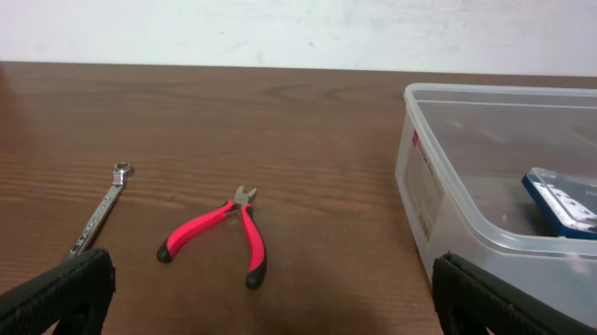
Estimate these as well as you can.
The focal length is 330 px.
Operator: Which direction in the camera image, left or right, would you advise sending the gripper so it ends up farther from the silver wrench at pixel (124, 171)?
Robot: right
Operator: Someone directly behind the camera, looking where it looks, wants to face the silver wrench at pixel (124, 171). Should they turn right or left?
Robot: left
